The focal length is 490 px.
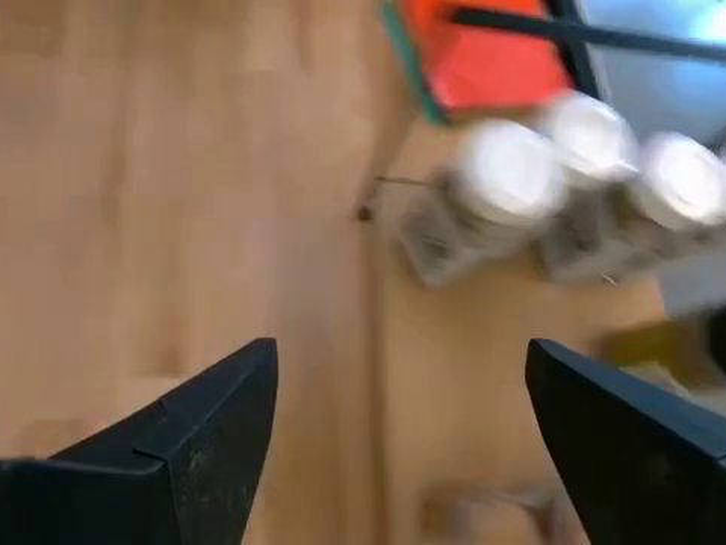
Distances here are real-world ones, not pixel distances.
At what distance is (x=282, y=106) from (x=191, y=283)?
0.498 feet

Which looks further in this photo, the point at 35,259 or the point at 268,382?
the point at 35,259

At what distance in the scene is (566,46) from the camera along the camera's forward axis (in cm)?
42.8

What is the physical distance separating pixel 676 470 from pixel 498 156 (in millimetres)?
163

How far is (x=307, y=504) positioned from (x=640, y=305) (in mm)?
251

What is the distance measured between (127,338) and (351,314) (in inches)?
5.58

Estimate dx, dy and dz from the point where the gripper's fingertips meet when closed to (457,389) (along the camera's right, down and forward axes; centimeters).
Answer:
(4.6, 4.9, 17.6)

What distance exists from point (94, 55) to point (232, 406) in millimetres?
370

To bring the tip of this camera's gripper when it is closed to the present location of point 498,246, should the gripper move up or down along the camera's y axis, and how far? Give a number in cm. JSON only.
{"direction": "up", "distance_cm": 3.2}

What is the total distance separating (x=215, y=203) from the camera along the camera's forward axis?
13.21 inches

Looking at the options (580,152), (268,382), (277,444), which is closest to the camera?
(268,382)

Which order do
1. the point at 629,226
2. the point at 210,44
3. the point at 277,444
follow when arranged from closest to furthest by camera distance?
the point at 629,226
the point at 277,444
the point at 210,44

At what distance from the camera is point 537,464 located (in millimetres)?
281

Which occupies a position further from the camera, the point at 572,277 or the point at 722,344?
the point at 572,277

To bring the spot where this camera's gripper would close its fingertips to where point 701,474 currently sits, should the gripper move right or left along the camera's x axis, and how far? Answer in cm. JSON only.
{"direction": "right", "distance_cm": 3.1}

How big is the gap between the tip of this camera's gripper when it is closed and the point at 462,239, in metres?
0.132

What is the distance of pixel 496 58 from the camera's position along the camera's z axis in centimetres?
40.4

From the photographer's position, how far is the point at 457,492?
25.4 cm

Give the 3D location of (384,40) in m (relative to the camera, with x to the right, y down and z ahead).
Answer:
(0.018, -0.194, 0.409)

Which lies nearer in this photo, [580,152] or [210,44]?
[580,152]

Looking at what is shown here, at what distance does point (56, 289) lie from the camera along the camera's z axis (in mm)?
298

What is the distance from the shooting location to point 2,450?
0.267m

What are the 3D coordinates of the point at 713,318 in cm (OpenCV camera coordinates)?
(16.7, 2.2, 23.3)

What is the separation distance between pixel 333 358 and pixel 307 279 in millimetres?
56

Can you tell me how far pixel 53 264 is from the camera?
0.990 ft

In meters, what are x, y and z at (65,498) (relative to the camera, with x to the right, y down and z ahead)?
(-0.026, 0.019, 0.041)

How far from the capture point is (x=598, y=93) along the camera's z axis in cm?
41.2
